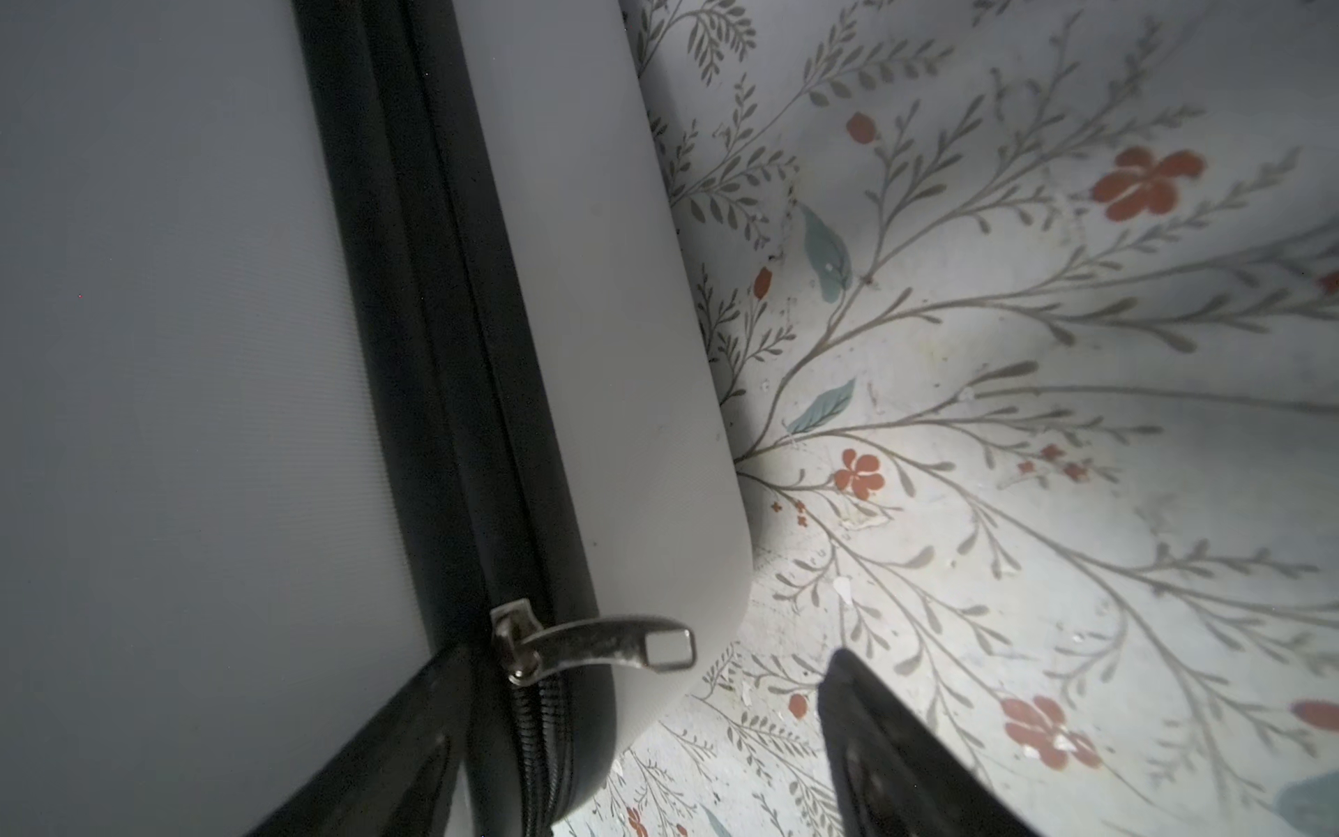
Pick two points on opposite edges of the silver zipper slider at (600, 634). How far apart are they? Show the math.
True size ≈ 3.9 cm
Endpoints: (495, 645), (687, 626)
Apparent size = √((687 − 495)² + (645 − 626)²) = 193 px
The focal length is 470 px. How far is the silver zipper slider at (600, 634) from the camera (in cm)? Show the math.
Distance = focal length × true size / apparent size = 470 × 3.9 / 193 = 9.5 cm
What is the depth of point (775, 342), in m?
0.17
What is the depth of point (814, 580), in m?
0.17
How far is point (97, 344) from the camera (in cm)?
6.7
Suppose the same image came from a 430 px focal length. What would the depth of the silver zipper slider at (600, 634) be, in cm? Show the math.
Distance = focal length × true size / apparent size = 430 × 3.9 / 193 = 8.7 cm
